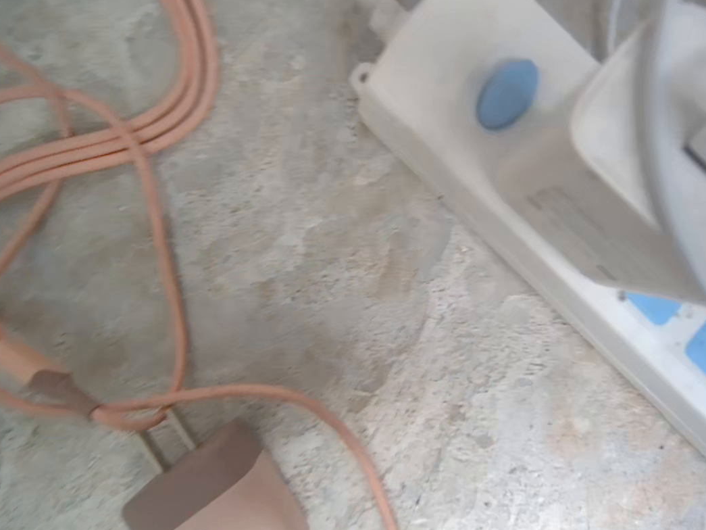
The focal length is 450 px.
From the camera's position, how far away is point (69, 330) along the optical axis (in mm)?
162

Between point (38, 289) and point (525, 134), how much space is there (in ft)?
0.562

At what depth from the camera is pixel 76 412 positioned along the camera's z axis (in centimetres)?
13.8

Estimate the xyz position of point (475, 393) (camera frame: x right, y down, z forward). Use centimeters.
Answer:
(4.3, 4.3, 15.9)

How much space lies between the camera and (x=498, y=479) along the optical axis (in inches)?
6.19

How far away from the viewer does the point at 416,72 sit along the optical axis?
13.5 centimetres

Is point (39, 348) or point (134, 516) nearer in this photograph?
point (134, 516)

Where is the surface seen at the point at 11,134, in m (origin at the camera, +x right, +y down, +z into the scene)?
(-0.123, -0.044, 0.166)

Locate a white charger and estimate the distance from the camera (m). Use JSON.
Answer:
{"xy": [702, 182], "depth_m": 0.072}

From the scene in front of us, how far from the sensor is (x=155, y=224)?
159mm

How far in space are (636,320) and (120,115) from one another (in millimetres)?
181

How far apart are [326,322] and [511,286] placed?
66 mm

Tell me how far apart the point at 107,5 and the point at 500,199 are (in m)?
0.152

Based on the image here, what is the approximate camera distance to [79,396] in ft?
0.461

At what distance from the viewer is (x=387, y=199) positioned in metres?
0.163

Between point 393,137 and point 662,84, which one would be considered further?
point 393,137

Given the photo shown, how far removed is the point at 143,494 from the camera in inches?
5.42

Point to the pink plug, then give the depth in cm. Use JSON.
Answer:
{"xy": [225, 499], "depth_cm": 13.2}
